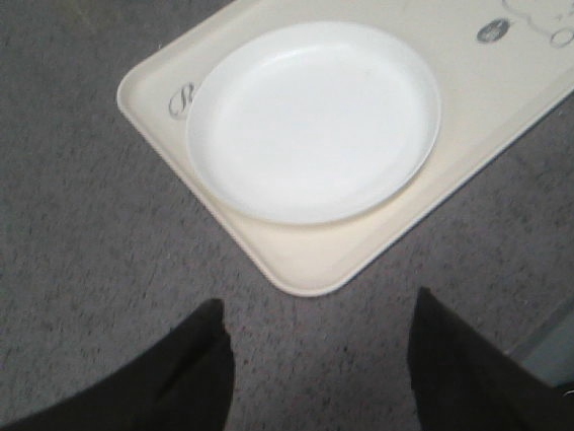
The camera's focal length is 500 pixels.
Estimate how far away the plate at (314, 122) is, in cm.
36.3
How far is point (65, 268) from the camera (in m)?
0.35
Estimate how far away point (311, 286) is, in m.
0.31
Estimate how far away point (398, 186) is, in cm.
32.0
